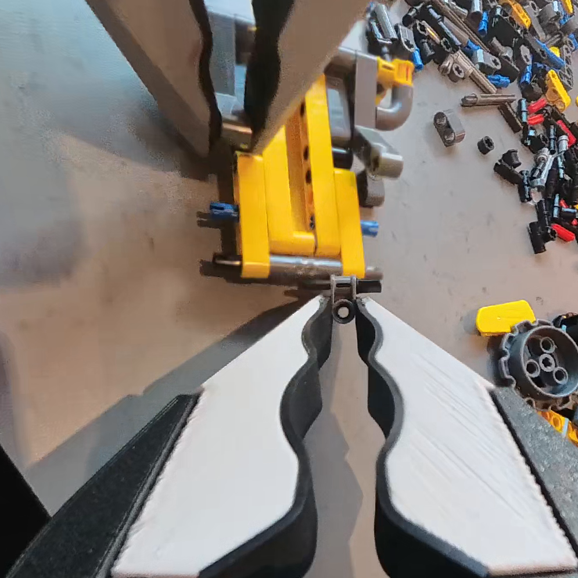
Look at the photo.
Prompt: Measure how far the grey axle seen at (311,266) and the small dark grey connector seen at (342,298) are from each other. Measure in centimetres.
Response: Around 1.4 cm.

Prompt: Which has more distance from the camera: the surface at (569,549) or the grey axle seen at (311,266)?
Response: I'd go with the grey axle seen at (311,266).

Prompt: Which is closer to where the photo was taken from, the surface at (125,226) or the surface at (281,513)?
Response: The surface at (281,513) sits closer.

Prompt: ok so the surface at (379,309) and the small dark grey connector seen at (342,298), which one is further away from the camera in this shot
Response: I think the small dark grey connector seen at (342,298).

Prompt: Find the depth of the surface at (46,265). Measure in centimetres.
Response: Roughly 13.1 cm.

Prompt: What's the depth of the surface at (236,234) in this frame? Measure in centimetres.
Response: Its depth is about 14.9 cm.

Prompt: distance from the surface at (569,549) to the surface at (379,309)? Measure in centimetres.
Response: 7.5 cm or so.

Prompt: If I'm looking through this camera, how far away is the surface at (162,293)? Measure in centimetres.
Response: It's roughly 14.1 cm from the lens.

